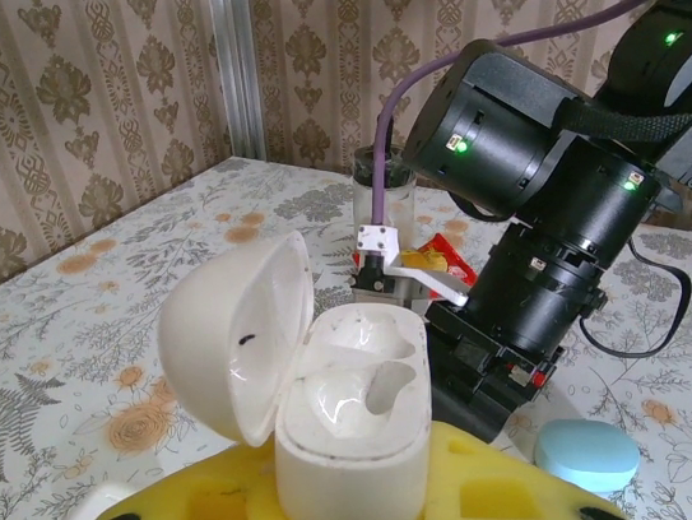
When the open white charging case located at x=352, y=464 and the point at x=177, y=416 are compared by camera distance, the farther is the point at x=177, y=416.
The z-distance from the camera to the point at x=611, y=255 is 24.4cm.
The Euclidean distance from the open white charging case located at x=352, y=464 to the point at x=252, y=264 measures 3.1cm.
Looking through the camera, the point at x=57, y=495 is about 30.9cm away.
